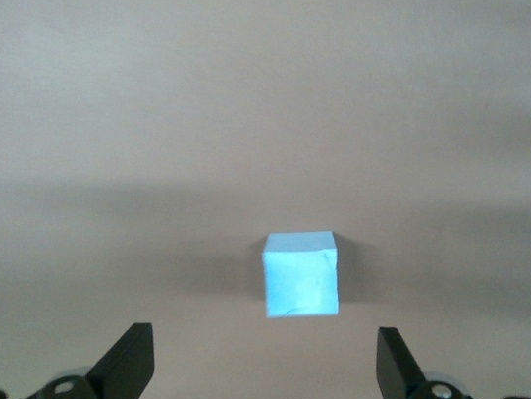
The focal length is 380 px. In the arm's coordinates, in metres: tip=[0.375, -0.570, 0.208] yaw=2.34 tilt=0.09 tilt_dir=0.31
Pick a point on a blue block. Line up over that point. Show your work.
Blue block: at (300, 274)
Spot straight below the gripper: (283, 251)
Gap right in the picture ≈ 0.014 m
Gap up in the picture ≈ -0.018 m
Picture right, in the arm's axes = (cos(yaw), sin(yaw)) = (cos(2.34), sin(2.34)) = (-0.696, 0.718)
Picture up, in the arm's axes = (-sin(yaw), cos(yaw)) = (-0.718, -0.696)
Move = gap right * picture right + gap up * picture up = 0.014 * (-0.696, 0.718) + (-0.018) * (-0.718, -0.696) = (0.003, 0.023) m
Target = tip + move = (0.375, -0.570) + (0.003, 0.023) = (0.378, -0.547) m
Length of the move = sqrt(0.003^2 + 0.023^2) = 0.023 m
Lined up before the move (within 0.02 m)? 0.023 >= 0.02, so no
